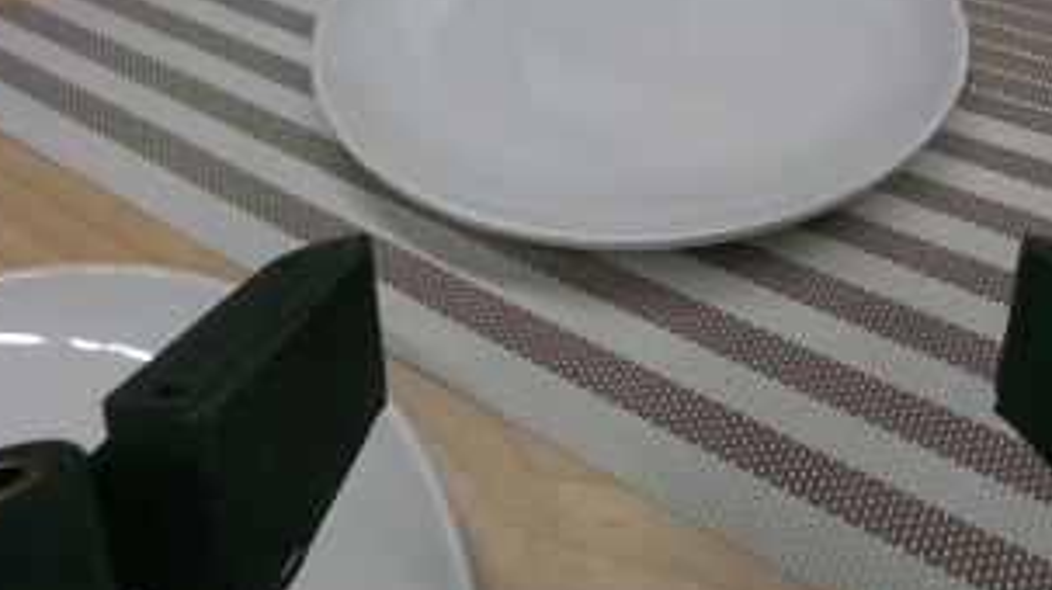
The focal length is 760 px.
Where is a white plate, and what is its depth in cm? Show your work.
Position in the image: (640, 50)
Edges: (314, 57), (966, 57)
Size in the image = 966 - 314 = 652 px
Real size ~ 19.2 cm
Depth = focal length * real size / size in the image = 760 * 19.2 / 652 = 22.4 cm
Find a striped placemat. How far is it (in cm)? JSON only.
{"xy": [758, 373], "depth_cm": 17.1}
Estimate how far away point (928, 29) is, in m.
0.232
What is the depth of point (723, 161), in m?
0.211
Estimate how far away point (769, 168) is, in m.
0.207
